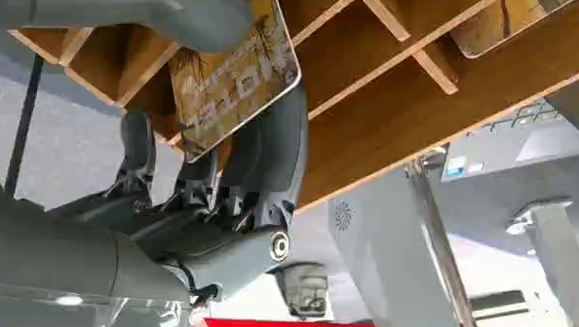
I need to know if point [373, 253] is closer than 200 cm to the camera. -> Yes.
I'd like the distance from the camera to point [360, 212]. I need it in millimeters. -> 1243 mm.
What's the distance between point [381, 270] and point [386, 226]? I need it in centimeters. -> 14 cm.
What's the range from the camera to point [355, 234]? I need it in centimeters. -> 127 cm.
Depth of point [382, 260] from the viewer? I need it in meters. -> 1.18 m.
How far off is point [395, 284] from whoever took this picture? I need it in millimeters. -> 1152 mm.
